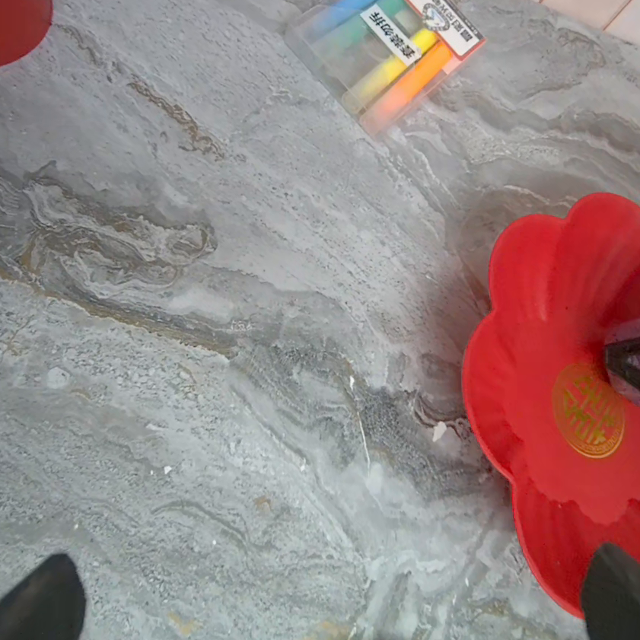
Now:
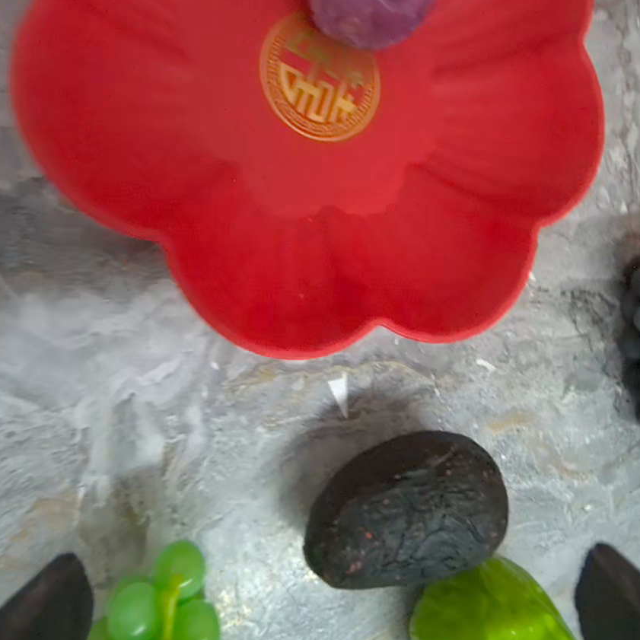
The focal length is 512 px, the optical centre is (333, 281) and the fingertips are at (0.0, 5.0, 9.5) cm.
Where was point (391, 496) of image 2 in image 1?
out of view
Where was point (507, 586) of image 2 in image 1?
out of view
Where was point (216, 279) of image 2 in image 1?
[522, 518]
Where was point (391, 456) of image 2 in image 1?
out of view
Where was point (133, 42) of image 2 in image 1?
[498, 343]
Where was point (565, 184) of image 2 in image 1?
out of view
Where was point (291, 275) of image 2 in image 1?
[545, 540]
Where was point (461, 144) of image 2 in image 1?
out of view
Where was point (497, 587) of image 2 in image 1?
out of view
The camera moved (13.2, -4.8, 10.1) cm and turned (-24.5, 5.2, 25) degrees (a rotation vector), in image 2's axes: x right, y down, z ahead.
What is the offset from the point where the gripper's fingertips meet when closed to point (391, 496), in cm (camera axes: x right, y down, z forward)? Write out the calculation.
In image 1: out of view, so can't triangulate
Depth ≈ 20.5 cm
Right of the camera ≈ 2.3 cm
Down from the camera ≈ 8.0 cm
Offset = (right, down, depth) - fingertips = (2.3, 8.0, 20.5) - (0.0, 5.0, 9.5) = (2.3, 3.0, 11.0) cm
Between the fingers? no
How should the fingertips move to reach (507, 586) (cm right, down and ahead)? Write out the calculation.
In image 1: out of view, so can't triangulate
Depth ≈ 22.2 cm
Right of the camera ≈ 7.6 cm
Down from the camera ≈ 12.4 cm
Offset = (right, down, depth) - fingertips = (7.6, 12.4, 22.2) - (0.0, 5.0, 9.5) = (7.6, 7.4, 12.7) cm
Between the fingers? no
